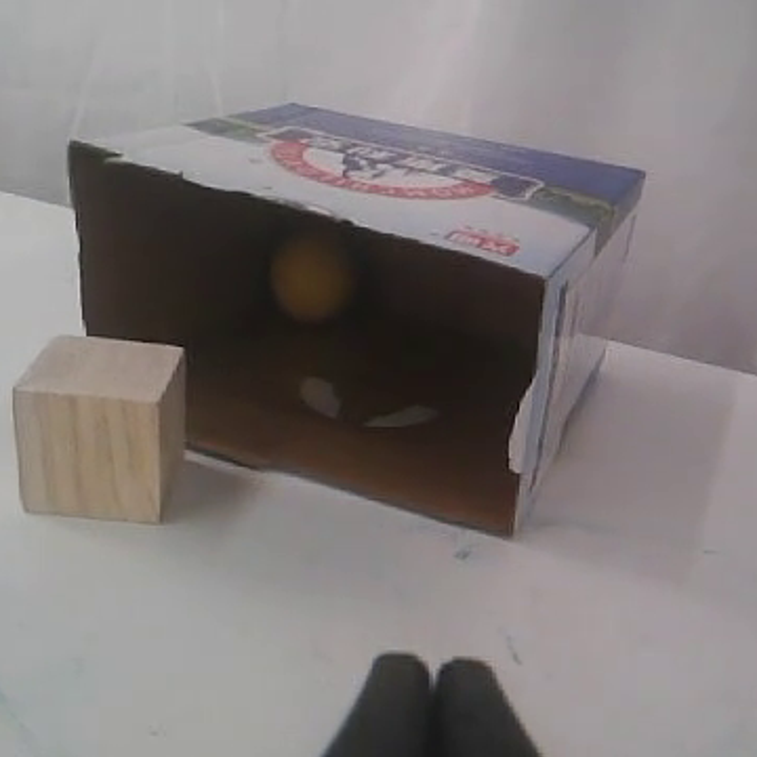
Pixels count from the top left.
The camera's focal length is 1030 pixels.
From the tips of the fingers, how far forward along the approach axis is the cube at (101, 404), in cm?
About 32 cm
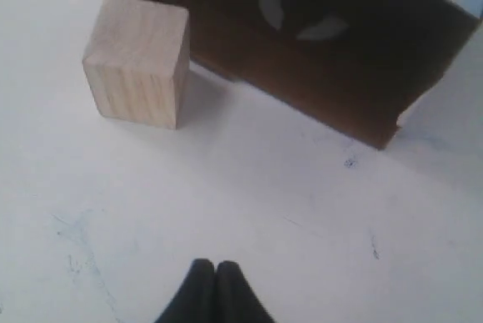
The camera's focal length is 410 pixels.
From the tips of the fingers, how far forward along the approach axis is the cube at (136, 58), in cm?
About 18 cm
